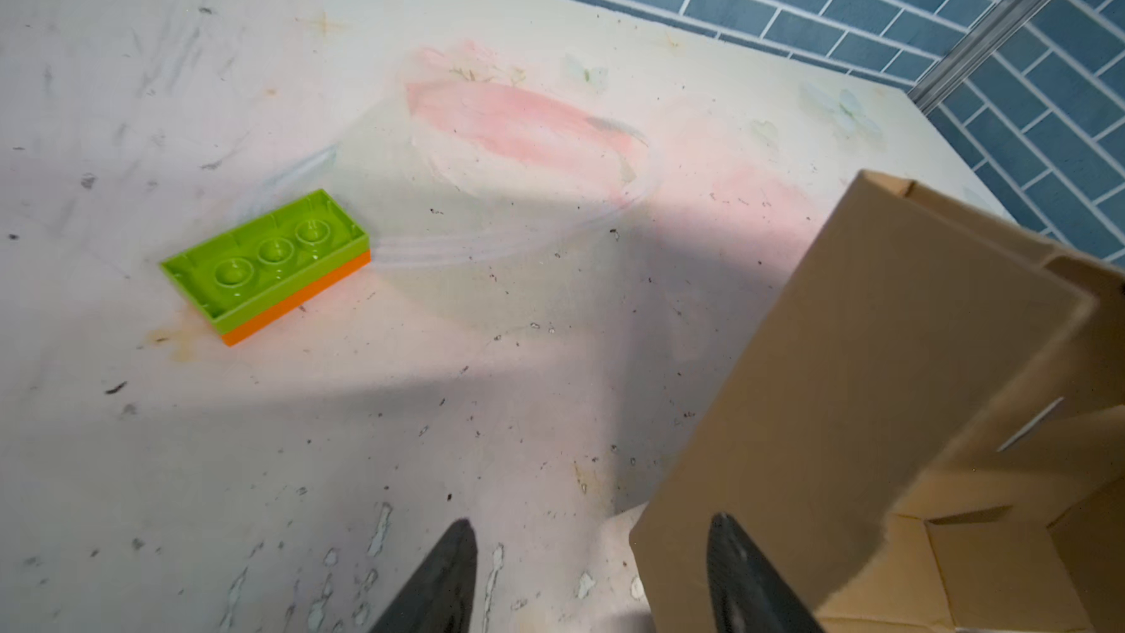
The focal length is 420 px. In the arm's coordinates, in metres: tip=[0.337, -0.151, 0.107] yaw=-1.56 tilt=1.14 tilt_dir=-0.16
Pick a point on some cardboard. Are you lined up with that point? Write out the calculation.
Cardboard: at (953, 387)
Spot straight below the gripper: (498, 579)
Error right in the picture ≈ 0.051 m
Error up in the picture ≈ 0.017 m
Picture right, in the arm's axes = (cos(yaw), sin(yaw)) = (cos(-1.56), sin(-1.56)) = (0.011, -1.000)
Picture up, in the arm's axes = (-sin(yaw), cos(yaw)) = (1.000, 0.011)
Move = error right * picture right + error up * picture up = 0.051 * (0.011, -1.000) + 0.017 * (1.000, 0.011) = (0.018, -0.051) m
Target = tip + move = (0.337, -0.151) + (0.018, -0.051) = (0.355, -0.202) m
Length of the move = sqrt(0.018^2 + (-0.051)^2) = 0.054 m
Lined up (within 0.02 m)? 0.054 >= 0.02, so no
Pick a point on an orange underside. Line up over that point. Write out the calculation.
Orange underside: at (237, 334)
Spot straight below the gripper: (498, 579)
Error right in the picture ≈ -0.115 m
Error up in the picture ≈ 0.074 m
Picture right, in the arm's axes = (cos(yaw), sin(yaw)) = (cos(-1.56), sin(-1.56)) = (0.011, -1.000)
Picture up, in the arm's axes = (-sin(yaw), cos(yaw)) = (1.000, 0.011)
Move = error right * picture right + error up * picture up = -0.115 * (0.011, -1.000) + 0.074 * (1.000, 0.011) = (0.073, 0.116) m
Target = tip + move = (0.337, -0.151) + (0.073, 0.116) = (0.410, -0.035) m
Length of the move = sqrt(0.073^2 + 0.116^2) = 0.137 m
Lined up to begin with (within 0.02 m)? 0.137 >= 0.02, so no
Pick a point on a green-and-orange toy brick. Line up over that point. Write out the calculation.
Green-and-orange toy brick: at (250, 274)
Spot straight below the gripper: (498, 579)
Error right in the picture ≈ -0.116 m
Error up in the picture ≈ 0.093 m
Picture right, in the arm's axes = (cos(yaw), sin(yaw)) = (cos(-1.56), sin(-1.56)) = (0.011, -1.000)
Picture up, in the arm's axes = (-sin(yaw), cos(yaw)) = (1.000, 0.011)
Move = error right * picture right + error up * picture up = -0.116 * (0.011, -1.000) + 0.093 * (1.000, 0.011) = (0.092, 0.117) m
Target = tip + move = (0.337, -0.151) + (0.092, 0.117) = (0.429, -0.034) m
Length of the move = sqrt(0.092^2 + 0.117^2) = 0.149 m
Lined up to begin with (within 0.02 m)? 0.149 >= 0.02, so no
